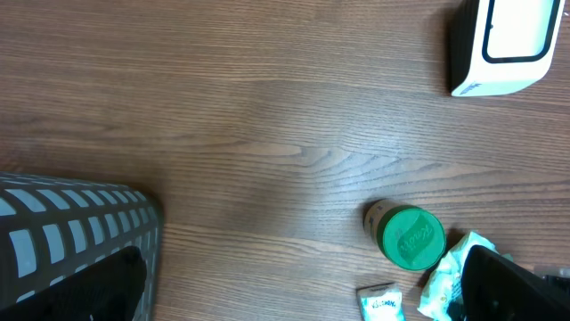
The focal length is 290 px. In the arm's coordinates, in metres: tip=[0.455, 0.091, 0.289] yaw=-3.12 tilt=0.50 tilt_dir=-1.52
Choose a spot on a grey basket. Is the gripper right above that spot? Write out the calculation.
Grey basket: pixel (72, 219)
Going straight down, the gripper lands at: (288, 196)
Error right in the picture ~ -0.150 m
Error up in the picture ~ -0.003 m
Picture right, in the arm's axes = (cos(yaw), sin(yaw)) = (cos(-3.12), sin(-3.12)) = (-1.000, -0.022)
Picture up, in the arm's axes = (-sin(yaw), cos(yaw)) = (0.022, -1.000)
Move = error right * picture right + error up * picture up = -0.150 * (-1.000, -0.022) + (-0.003) * (0.022, -1.000) = (0.150, 0.006) m
New position = tip + move = (0.455, 0.091) + (0.150, 0.006) = (0.605, 0.097) m
Distance to move = sqrt(0.150**2 + 0.006**2) = 0.150 m
Lined up (within 0.02 m)? 0.150 >= 0.02, so no
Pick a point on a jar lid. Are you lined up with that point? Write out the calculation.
Jar lid: pixel (414, 232)
Going straight down, the gripper lands at: (288, 196)
Error right in the picture ~ 0.130 m
Error up in the picture ~ -0.029 m
Picture right, in the arm's axes = (cos(yaw), sin(yaw)) = (cos(-3.12), sin(-3.12)) = (-1.000, -0.022)
Picture up, in the arm's axes = (-sin(yaw), cos(yaw)) = (0.022, -1.000)
Move = error right * picture right + error up * picture up = 0.130 * (-1.000, -0.022) + (-0.029) * (0.022, -1.000) = (-0.131, 0.026) m
New position = tip + move = (0.455, 0.091) + (-0.131, 0.026) = (0.324, 0.117) m
Distance to move = sqrt((-0.131)**2 + 0.026**2) = 0.134 m
Lined up (within 0.02 m)? 0.134 >= 0.02, so no
